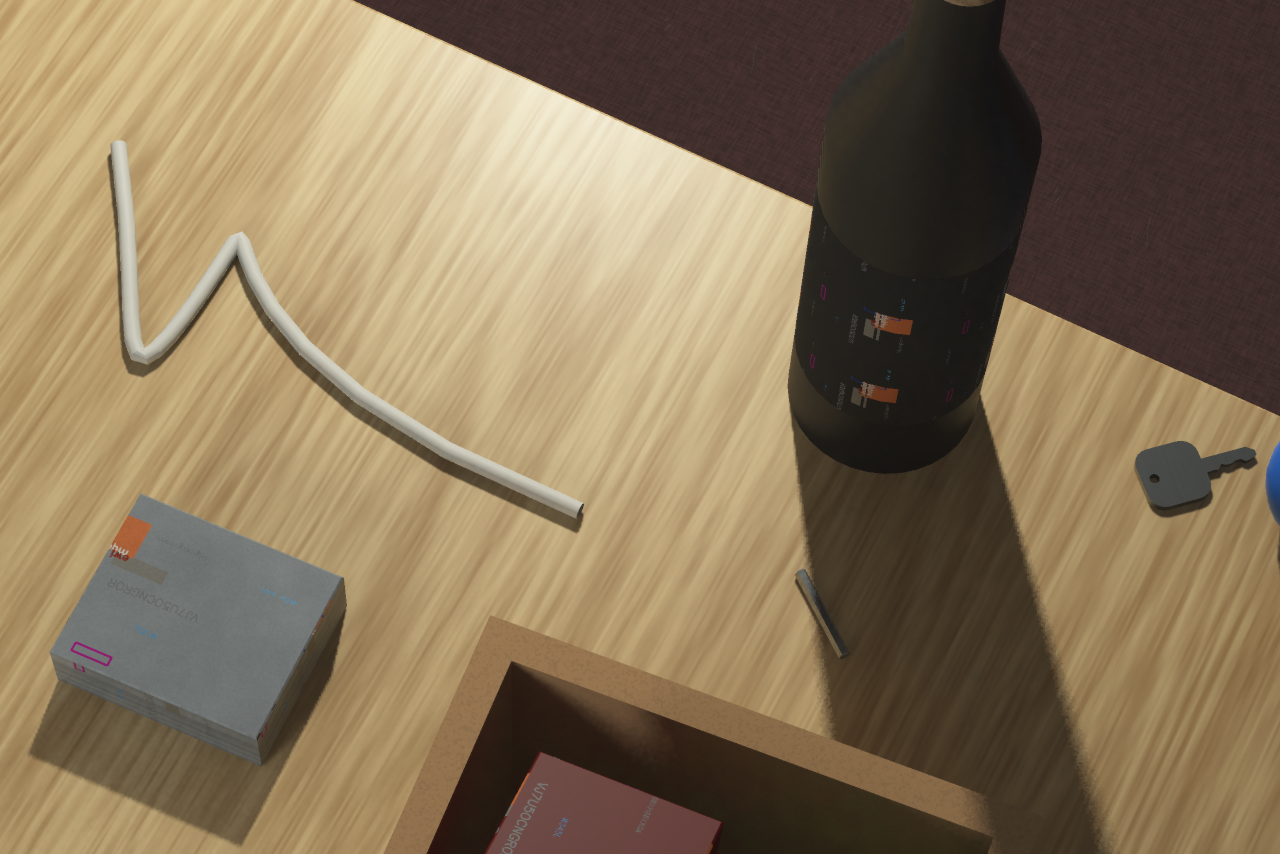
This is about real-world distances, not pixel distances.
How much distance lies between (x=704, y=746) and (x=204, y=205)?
14.10 inches

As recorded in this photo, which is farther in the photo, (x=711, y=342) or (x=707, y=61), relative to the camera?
(x=707, y=61)

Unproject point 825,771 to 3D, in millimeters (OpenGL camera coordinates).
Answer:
(62, -116, -1128)

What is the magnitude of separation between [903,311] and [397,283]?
9.52 inches

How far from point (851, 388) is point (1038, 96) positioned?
50.08 inches

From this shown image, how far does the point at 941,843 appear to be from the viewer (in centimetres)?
114.0

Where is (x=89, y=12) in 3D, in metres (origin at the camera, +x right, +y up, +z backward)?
(-0.231, 0.174, -1.408)

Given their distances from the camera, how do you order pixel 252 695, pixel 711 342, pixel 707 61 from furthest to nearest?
pixel 707 61
pixel 711 342
pixel 252 695

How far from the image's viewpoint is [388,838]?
123.9cm

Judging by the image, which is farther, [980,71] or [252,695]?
[252,695]

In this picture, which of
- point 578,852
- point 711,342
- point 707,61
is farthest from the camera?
point 707,61

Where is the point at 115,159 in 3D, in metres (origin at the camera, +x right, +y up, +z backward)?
(-0.214, 0.109, -1.367)

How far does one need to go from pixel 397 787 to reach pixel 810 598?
0.175 m

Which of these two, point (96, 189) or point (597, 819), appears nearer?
point (597, 819)

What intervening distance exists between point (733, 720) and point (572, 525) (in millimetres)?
187

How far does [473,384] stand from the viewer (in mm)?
1330

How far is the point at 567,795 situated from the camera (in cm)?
109.6

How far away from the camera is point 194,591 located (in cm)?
125.4

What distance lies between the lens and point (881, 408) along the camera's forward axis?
4.169 feet

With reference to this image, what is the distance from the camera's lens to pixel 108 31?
1404 mm

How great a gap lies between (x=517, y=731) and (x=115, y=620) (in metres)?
0.164

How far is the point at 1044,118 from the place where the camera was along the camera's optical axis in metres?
2.488

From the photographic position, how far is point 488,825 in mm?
1221
